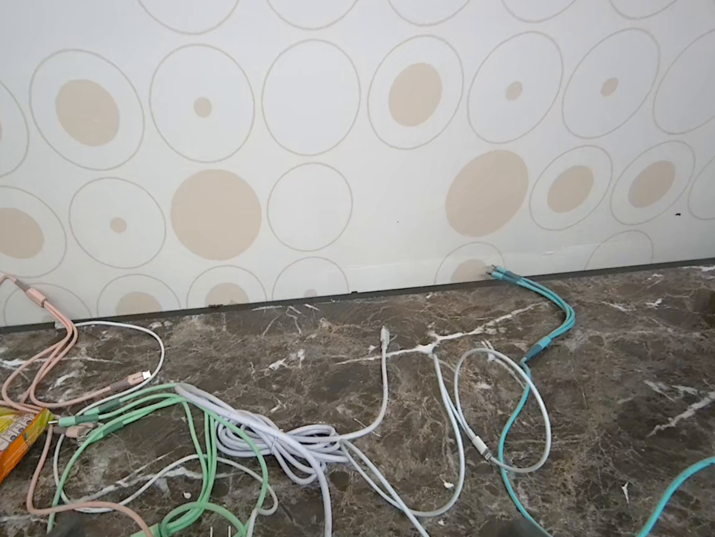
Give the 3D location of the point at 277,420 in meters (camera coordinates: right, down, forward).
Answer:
(-0.075, 0.131, 0.364)

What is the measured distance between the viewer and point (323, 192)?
499 millimetres

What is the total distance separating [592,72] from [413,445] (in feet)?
1.391

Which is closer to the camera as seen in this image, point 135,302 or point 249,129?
point 249,129

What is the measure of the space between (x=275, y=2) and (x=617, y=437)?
0.472m

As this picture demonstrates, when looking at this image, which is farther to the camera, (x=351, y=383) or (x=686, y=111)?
(x=686, y=111)

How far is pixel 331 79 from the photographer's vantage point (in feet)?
1.451

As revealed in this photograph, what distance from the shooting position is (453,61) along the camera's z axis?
0.468 meters

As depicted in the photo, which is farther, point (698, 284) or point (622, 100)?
point (698, 284)

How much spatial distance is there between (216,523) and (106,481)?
0.100m

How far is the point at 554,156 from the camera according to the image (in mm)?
559

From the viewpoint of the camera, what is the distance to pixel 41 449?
30.9 centimetres

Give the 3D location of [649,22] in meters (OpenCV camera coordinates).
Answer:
(0.292, -0.232, 0.504)

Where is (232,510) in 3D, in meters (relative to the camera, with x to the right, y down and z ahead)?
(-0.096, 0.173, 0.293)

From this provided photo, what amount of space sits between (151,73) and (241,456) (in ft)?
1.124

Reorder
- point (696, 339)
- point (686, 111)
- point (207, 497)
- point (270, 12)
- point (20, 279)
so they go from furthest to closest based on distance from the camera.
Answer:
point (686, 111)
point (696, 339)
point (20, 279)
point (270, 12)
point (207, 497)

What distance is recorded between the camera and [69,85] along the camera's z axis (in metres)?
0.371

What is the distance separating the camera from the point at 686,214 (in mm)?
655

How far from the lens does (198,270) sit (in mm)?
497

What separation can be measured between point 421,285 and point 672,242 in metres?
0.369

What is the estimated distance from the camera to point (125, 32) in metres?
0.367

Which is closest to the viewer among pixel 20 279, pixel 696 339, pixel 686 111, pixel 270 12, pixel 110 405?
pixel 110 405

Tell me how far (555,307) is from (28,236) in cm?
61.9
